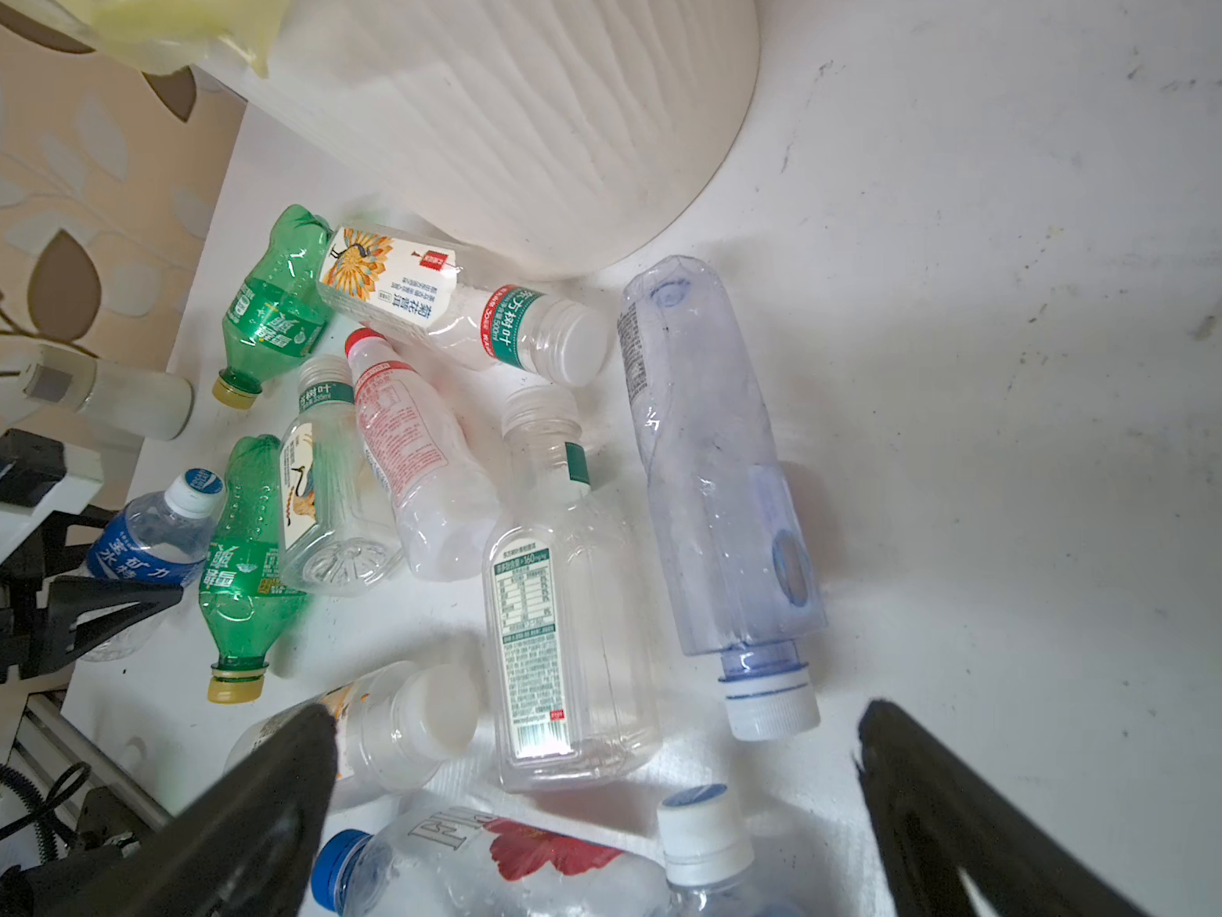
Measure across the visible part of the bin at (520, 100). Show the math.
True size ≈ 21.7 cm
Edge pixels: (288, 128), (740, 128)
Size in the image = 740 − 288 = 452 px
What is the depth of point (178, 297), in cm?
66.1
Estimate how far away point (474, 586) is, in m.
0.309
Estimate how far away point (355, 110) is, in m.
0.197
